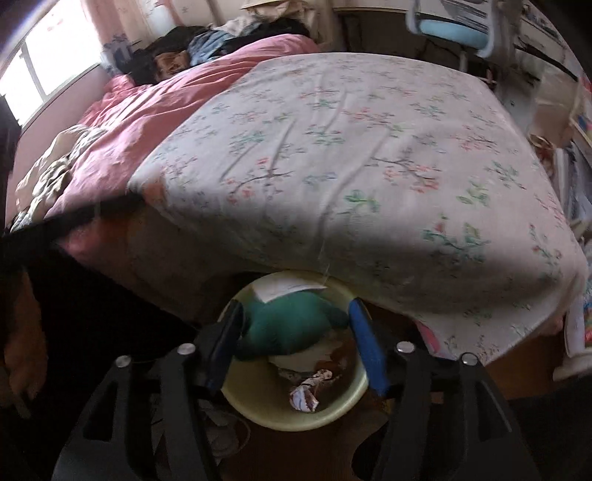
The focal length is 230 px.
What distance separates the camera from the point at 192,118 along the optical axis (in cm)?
29.3

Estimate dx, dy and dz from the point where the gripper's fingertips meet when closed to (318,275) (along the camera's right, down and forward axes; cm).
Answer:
(2.8, -0.2, 16.4)

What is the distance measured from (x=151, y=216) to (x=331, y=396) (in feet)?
1.29

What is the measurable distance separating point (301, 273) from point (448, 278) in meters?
0.20

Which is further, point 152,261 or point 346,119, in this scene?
point 152,261

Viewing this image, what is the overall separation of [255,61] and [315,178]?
494 mm

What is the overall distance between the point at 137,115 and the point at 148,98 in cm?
23.9

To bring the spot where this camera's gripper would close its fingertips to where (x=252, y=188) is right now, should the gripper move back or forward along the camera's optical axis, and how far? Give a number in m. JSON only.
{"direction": "forward", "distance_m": 0.034}

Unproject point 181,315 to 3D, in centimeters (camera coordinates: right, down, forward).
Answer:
(-23.4, 13.8, 41.2)

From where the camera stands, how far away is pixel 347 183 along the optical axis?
146 mm

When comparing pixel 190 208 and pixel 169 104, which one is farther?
pixel 169 104

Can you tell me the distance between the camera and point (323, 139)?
7.25 inches

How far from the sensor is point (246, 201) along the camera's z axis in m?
0.17

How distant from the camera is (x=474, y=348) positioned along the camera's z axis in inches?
7.17

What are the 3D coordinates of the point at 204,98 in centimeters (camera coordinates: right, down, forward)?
(-17.4, -28.4, 33.7)

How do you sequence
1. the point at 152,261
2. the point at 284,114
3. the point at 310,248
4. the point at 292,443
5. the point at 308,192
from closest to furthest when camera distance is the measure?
the point at 308,192 < the point at 310,248 < the point at 284,114 < the point at 152,261 < the point at 292,443

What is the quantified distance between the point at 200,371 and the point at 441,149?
0.725ft

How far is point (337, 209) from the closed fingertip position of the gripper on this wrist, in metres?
0.07

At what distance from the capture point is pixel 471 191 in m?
0.12

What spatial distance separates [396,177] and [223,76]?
456 millimetres

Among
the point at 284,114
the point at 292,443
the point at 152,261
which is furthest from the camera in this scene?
the point at 292,443

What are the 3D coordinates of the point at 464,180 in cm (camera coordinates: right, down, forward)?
(12.4, -5.0, 12.8)

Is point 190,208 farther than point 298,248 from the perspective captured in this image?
Yes

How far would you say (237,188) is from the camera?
168 mm

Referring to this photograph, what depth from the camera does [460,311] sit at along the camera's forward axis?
0.613ft

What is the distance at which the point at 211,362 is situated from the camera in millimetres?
73

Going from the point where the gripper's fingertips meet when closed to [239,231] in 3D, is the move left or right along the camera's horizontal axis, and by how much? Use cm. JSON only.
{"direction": "left", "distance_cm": 5.2}
